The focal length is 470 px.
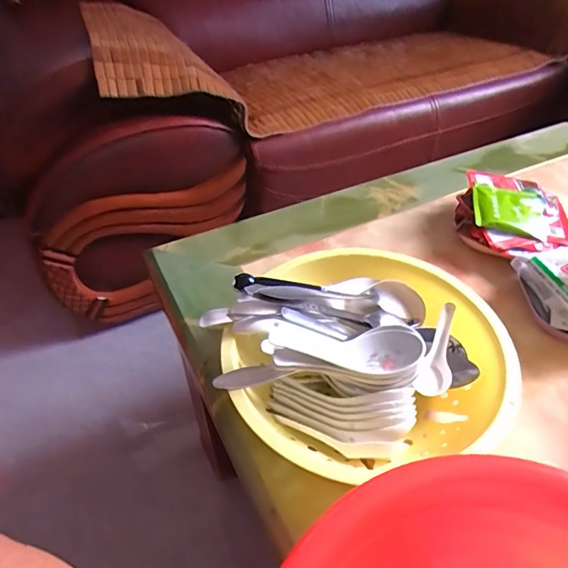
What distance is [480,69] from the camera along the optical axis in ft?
4.18

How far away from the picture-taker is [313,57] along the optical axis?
1.41 m

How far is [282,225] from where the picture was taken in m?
0.65

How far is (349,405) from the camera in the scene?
0.41 meters

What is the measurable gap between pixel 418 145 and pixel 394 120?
0.354ft

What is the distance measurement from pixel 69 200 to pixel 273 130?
465mm

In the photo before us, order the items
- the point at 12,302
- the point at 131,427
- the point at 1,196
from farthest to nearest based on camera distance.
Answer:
the point at 12,302, the point at 1,196, the point at 131,427

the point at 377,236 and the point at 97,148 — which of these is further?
the point at 97,148

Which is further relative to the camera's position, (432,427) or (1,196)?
(1,196)

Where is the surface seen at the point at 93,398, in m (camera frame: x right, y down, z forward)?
(-0.423, 0.254, 1.045)

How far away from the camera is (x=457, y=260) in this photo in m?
0.61

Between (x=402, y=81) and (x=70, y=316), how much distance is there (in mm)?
1060

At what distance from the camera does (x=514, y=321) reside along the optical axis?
532 mm

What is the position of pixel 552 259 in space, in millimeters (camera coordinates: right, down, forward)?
(293, -27, 514)

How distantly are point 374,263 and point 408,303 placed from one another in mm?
56

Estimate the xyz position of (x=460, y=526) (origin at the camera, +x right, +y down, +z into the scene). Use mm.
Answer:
(121, 167, 324)

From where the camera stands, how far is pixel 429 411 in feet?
1.45

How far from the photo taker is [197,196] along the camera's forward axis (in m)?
1.01

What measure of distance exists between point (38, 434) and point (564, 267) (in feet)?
3.34

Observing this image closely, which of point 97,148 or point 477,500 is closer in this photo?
point 477,500

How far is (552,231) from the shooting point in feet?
1.93

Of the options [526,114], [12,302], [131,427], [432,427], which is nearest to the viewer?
[432,427]

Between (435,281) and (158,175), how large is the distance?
67.5 centimetres
